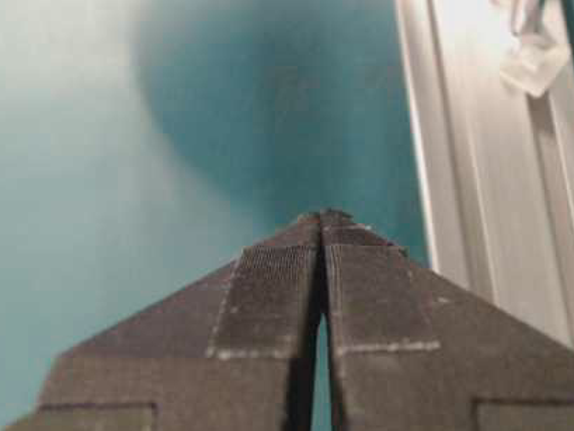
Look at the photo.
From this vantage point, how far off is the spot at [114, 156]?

14.0 in

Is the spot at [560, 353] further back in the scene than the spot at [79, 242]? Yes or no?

no

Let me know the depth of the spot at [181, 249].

13.3 in

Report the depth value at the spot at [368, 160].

13.3 in

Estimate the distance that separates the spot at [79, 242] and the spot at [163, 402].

10.6 in

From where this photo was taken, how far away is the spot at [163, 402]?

3.4 in

